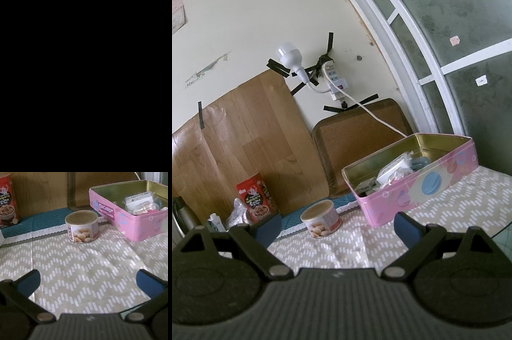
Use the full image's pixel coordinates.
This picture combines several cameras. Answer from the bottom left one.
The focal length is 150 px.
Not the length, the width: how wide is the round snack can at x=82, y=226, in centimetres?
7.4 cm, roughly.
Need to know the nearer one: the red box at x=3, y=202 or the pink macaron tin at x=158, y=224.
The pink macaron tin is the nearer one.
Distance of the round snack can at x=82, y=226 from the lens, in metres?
0.347 m or so.
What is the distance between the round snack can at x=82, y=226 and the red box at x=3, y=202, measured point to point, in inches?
Roughly 12.3 in in a straight line.
